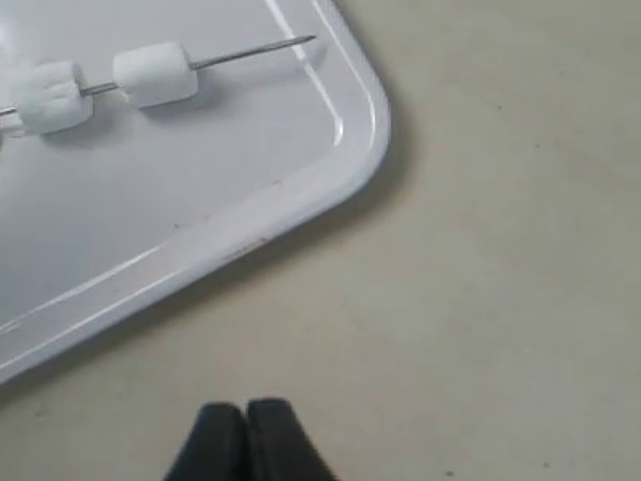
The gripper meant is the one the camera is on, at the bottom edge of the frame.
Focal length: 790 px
<question>Relative to the gripper, is the metal skewer on the left? Answer in JSON.</question>
<answer>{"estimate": true}</answer>
<question>How far in front of the end effector tip, along its axis, is the metal skewer in inches? Answer in JSON.</question>
<answer>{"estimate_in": 8}</answer>
<question>I'm the arm. In my wrist camera, how far is the metal skewer above or below where I'm pointing in inches? Answer in JSON. Positive means up.</question>
<answer>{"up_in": 1}</answer>
